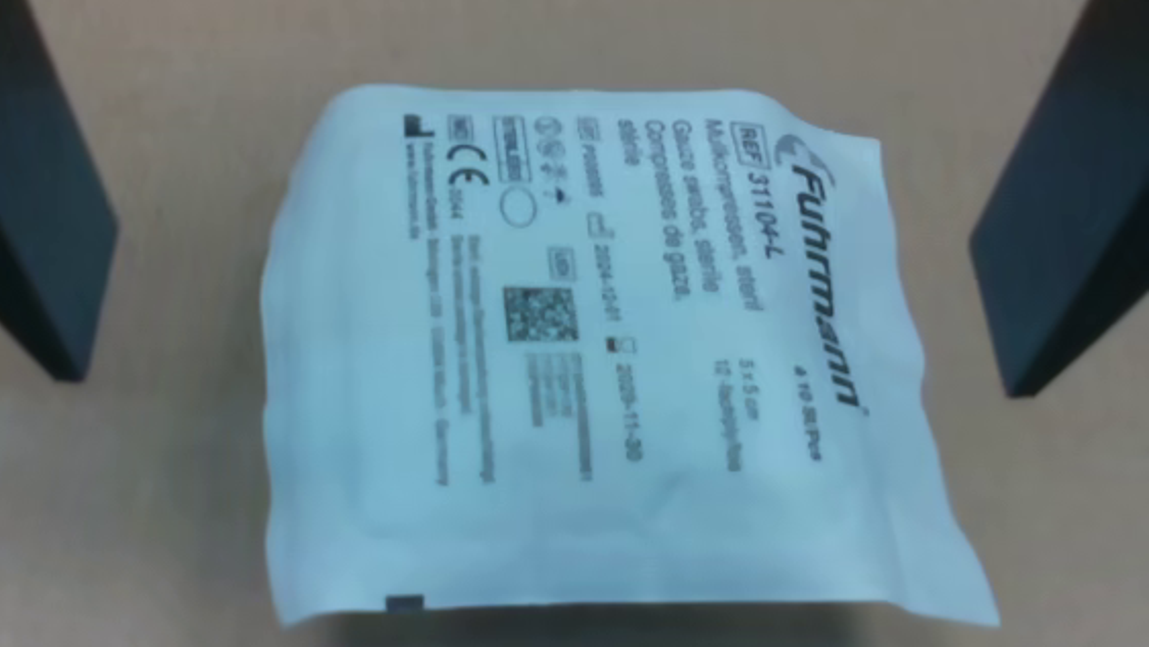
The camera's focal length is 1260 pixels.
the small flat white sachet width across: 8.4 centimetres
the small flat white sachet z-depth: 14.2 centimetres
